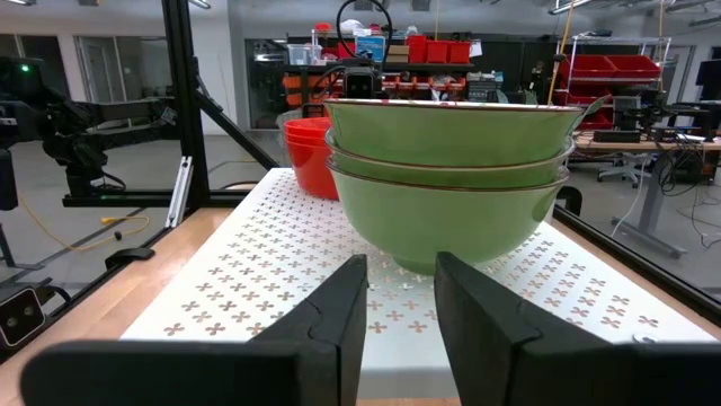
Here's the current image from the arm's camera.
distance camera to the point at (233, 102)	5.27 metres.
lens-to-point at (662, 143) distance	2.23 metres.
the point at (686, 262) depth (from camera)	2.32 metres.
the point at (684, 56) depth	4.42 metres.
the point at (365, 65) camera depth	0.63 metres.
which nearer the point at (321, 49) or the point at (125, 47)	The point at (321, 49).
